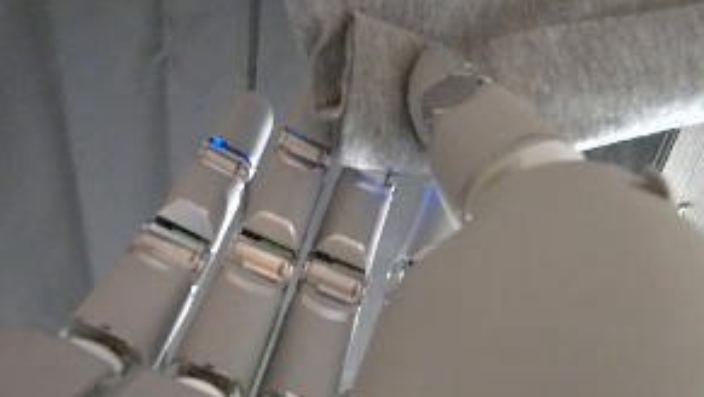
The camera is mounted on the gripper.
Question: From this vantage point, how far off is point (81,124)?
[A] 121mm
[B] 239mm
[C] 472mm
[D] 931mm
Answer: C

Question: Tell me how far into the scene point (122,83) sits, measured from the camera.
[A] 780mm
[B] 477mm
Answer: B

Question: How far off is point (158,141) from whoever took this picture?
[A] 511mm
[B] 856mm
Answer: A

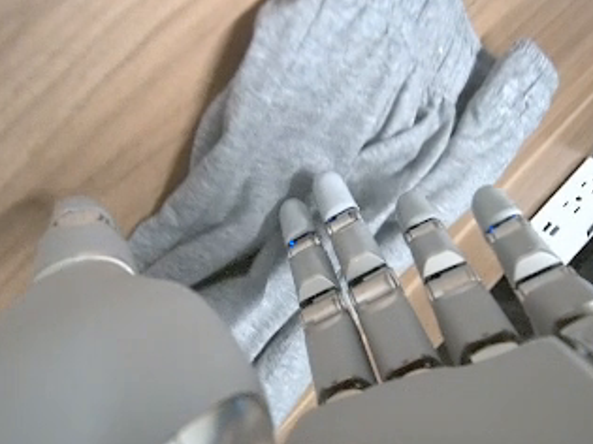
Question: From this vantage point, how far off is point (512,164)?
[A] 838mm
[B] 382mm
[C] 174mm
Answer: B

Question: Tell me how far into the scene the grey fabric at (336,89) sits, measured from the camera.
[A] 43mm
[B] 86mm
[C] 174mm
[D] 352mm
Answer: C

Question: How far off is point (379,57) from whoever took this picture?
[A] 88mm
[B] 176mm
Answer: B

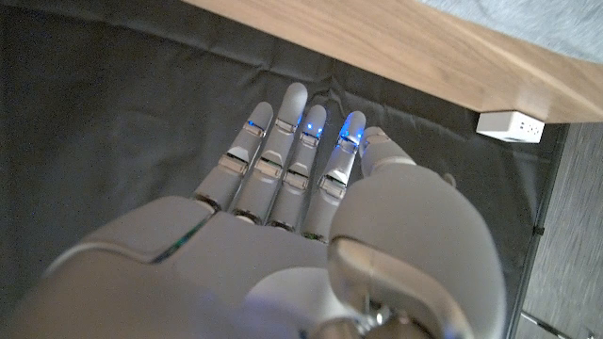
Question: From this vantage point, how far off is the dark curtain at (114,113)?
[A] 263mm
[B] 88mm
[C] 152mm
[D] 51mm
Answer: A

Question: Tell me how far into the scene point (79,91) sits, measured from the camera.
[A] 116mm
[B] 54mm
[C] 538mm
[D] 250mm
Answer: D

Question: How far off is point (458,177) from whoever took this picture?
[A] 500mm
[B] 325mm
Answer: A

